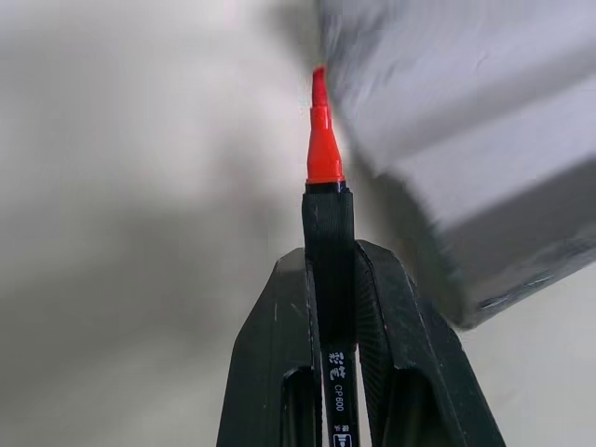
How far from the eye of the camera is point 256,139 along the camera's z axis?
0.138 m

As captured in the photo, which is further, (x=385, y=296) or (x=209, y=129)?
(x=209, y=129)

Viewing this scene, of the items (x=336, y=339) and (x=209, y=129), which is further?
(x=209, y=129)

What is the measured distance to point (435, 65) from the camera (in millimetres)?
138

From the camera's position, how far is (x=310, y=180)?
3.62 inches

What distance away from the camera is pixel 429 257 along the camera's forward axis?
13.3 centimetres

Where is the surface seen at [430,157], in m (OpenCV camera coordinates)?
(0.050, -0.026, 0.139)

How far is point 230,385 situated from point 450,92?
0.434 feet

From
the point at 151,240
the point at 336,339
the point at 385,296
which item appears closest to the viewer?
the point at 385,296

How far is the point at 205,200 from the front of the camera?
0.133 m

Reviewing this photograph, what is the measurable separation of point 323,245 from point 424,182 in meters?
0.066

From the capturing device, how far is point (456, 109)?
142mm

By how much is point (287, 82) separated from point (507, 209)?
9.6 centimetres

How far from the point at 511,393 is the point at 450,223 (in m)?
0.067

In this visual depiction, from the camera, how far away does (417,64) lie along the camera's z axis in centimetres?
13.7

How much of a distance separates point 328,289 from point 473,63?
0.110 meters

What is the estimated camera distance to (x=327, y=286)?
0.296 ft

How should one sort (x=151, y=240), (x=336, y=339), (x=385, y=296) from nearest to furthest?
(x=385, y=296)
(x=336, y=339)
(x=151, y=240)

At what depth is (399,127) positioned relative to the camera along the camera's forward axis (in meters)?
0.139

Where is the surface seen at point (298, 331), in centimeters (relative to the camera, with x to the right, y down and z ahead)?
(0.0, 1.9, 6.5)

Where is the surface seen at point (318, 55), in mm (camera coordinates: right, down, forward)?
(8, -66, 142)

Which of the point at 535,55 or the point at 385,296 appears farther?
the point at 535,55

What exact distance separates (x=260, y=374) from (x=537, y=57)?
16.4 centimetres
